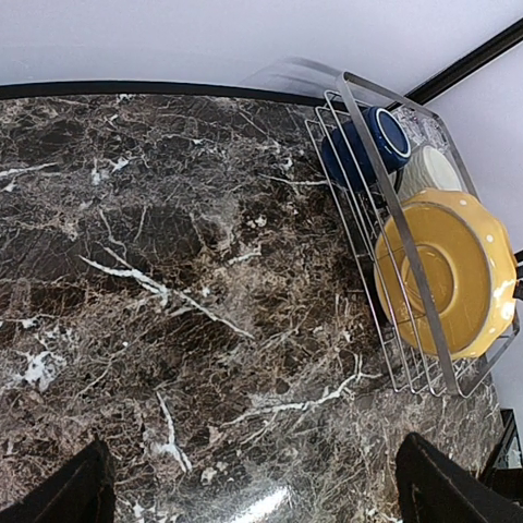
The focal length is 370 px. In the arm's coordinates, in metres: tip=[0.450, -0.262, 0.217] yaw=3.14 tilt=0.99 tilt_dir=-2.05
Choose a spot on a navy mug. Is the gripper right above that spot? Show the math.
Navy mug: pixel (391, 141)
Going straight down, the gripper lands at: (101, 429)
Offset right in the picture ≈ 0.257 m
Offset up in the picture ≈ 0.304 m
Picture right, in the arm's axes = (cos(yaw), sin(yaw)) = (cos(3.14), sin(3.14)) = (-1.000, 0.002)
Picture up, in the arm's axes = (-sin(yaw), cos(yaw)) = (-0.002, -1.000)
Move = offset right * picture right + offset up * picture up = 0.257 * (-1.000, 0.002) + 0.304 * (-0.002, -1.000) = (-0.258, -0.303) m
Goal = tip + move = (0.450, -0.262) + (-0.258, -0.303) = (0.192, -0.565) m
Distance to move = sqrt((-0.258)^2 + (-0.303)^2) = 0.398 m
Lined up (within 0.02 m)? 0.398 >= 0.02, so no
